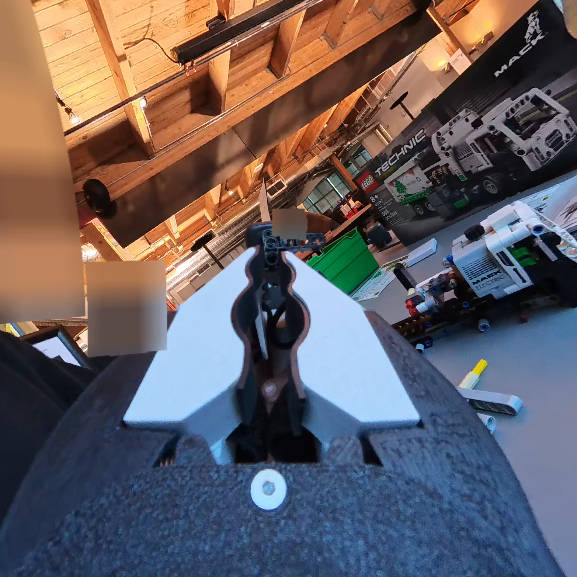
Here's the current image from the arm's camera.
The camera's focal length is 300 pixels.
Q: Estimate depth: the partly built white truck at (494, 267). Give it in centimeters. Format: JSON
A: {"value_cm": 22.1}
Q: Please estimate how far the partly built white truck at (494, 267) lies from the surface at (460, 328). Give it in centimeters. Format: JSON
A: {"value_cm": 7.3}
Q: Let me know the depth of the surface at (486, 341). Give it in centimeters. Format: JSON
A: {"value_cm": 24.0}
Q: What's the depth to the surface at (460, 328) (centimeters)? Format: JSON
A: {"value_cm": 27.4}
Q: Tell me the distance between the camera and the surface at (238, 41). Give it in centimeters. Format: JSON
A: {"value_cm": 312.7}
